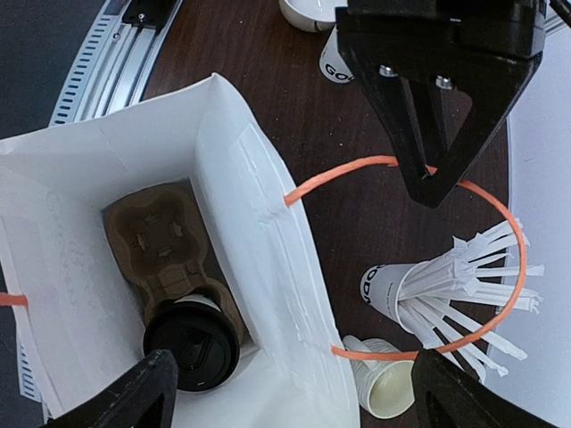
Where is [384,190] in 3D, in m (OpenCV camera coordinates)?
(0.141, -0.033, 0.440)

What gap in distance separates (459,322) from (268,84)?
15.76 inches

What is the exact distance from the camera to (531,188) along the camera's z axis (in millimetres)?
505

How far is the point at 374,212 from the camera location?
0.433m

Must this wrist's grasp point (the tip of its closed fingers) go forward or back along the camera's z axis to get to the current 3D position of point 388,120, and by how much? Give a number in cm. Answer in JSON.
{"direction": "forward", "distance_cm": 1.9}

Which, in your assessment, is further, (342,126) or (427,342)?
(342,126)

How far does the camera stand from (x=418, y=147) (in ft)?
0.392

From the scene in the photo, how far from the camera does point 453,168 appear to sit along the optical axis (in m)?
0.103

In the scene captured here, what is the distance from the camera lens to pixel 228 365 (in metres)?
0.246

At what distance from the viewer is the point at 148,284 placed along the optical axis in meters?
0.340

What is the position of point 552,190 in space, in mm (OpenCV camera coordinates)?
(532, -44, 452)

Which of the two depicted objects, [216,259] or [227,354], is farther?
[216,259]

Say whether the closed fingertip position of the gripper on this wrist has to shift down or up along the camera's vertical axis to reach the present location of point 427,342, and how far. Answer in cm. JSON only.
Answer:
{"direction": "down", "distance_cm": 8.9}

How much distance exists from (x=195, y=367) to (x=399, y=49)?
0.276m

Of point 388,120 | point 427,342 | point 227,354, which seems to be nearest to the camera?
point 388,120

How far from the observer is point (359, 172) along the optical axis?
43.1cm

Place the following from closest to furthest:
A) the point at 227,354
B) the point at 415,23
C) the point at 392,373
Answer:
1. the point at 415,23
2. the point at 227,354
3. the point at 392,373

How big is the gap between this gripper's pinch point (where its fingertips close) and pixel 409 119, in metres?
0.105

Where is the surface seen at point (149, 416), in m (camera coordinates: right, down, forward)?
(-0.045, 0.066, 0.075)

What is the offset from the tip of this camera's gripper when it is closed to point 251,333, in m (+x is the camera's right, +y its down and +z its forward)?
(-0.050, 0.096, 0.260)

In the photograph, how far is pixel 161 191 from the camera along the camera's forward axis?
1.134ft

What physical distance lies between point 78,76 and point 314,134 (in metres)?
0.355

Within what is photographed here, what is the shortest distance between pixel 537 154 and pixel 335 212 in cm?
49.4

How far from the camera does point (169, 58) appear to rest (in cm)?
36.7

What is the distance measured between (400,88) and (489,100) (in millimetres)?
41

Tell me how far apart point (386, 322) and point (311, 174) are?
0.251 meters

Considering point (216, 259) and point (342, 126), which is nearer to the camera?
point (216, 259)
